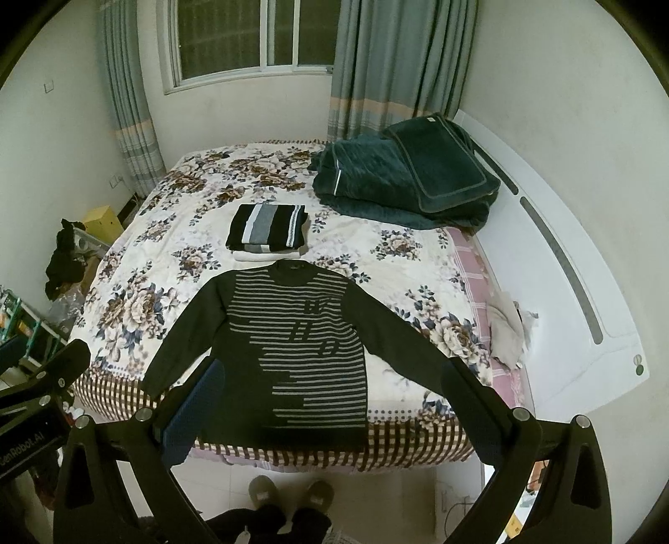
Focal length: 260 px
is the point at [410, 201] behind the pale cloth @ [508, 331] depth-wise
Yep.
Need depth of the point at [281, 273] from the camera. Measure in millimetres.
801 millimetres.
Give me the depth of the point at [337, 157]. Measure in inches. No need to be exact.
39 inches.
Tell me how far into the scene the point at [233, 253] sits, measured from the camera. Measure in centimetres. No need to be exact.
84 centimetres.
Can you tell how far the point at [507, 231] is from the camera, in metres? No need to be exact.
0.82 metres.
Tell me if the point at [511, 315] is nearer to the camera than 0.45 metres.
Nope.
